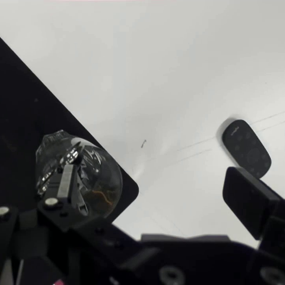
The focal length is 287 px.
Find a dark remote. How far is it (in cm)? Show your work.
Pixel: (246, 148)
Endpoints: (230, 158), (258, 138)
Span in the image = √((258 - 230)² + (158 - 138)²) = 34 px
Real span ≈ 5.8 cm
Distance = focal length × real span / span in the image = 287 × 5.8 / 34 = 49.0 cm
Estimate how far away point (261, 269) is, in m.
0.078
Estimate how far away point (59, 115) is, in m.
0.367
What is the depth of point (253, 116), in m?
0.466
